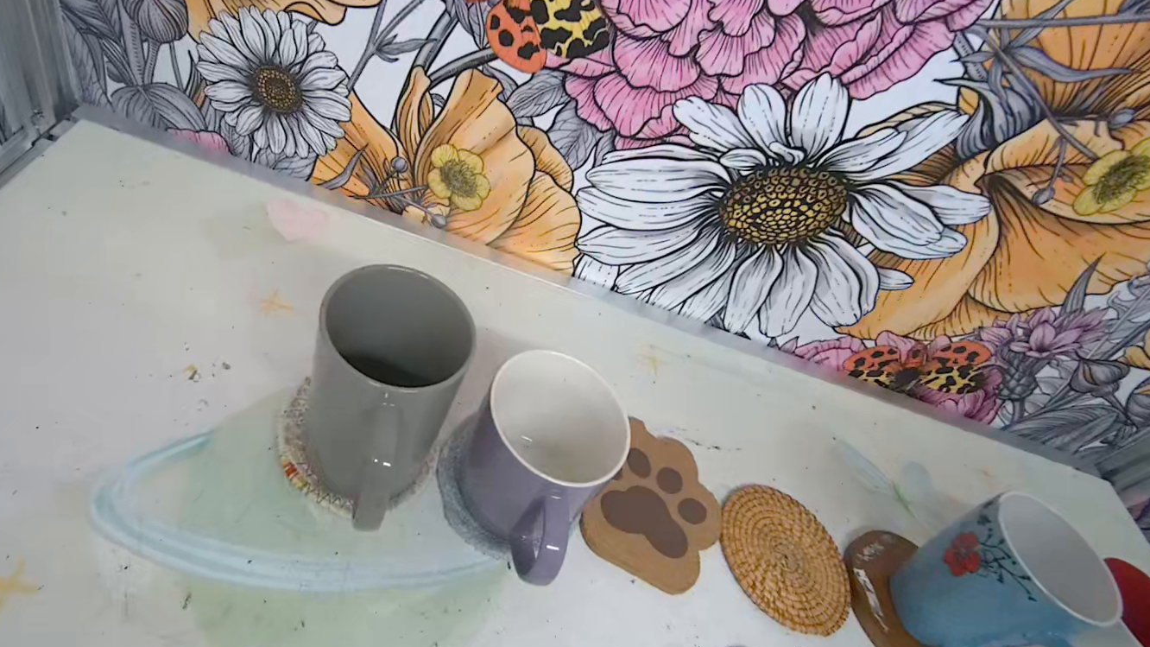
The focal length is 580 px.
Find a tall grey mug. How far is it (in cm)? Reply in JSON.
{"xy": [394, 326], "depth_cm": 34.2}
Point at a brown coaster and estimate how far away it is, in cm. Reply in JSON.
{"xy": [653, 517], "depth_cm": 41.9}
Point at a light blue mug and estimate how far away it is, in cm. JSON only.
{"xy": [1004, 582], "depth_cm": 35.7}
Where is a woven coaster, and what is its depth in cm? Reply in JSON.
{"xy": [774, 539], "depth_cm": 44.7}
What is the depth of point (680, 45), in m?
0.44
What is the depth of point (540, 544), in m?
0.30
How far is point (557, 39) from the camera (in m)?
0.45
